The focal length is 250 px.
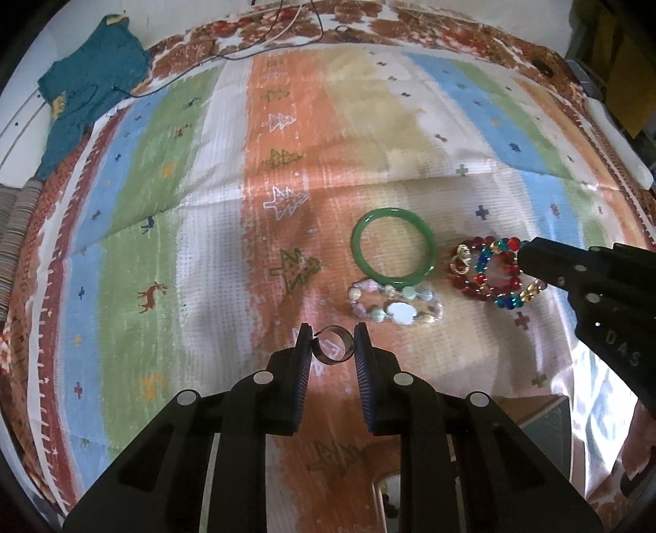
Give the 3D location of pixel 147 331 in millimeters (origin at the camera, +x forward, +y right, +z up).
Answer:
(172, -162, -53)

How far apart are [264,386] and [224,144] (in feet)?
0.918

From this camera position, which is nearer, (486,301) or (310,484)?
(310,484)

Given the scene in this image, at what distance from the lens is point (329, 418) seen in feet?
0.507

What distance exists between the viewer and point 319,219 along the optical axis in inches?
8.46

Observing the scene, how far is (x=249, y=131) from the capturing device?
0.261m

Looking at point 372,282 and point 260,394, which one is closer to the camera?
point 260,394

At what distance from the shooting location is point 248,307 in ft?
0.599

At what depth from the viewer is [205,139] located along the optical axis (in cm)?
25.8

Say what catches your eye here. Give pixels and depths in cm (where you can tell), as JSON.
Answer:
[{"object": "teal garment", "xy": [90, 94]}, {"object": "small dark metal ring", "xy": [333, 343]}, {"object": "green bangle", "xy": [393, 247]}, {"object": "striped bedspread", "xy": [286, 135], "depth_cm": 25.7}, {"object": "pastel bead bracelet", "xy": [395, 308]}]

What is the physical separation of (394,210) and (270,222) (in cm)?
11.1

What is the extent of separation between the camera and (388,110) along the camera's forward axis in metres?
0.277

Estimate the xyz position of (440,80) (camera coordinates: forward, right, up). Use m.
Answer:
(0.328, 0.195, 0.342)

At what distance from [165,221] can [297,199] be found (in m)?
0.138

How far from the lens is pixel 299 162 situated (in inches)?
9.44

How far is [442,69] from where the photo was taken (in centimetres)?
35.6

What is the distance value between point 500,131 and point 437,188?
8.13 inches

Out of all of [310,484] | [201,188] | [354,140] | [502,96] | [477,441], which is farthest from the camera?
[502,96]
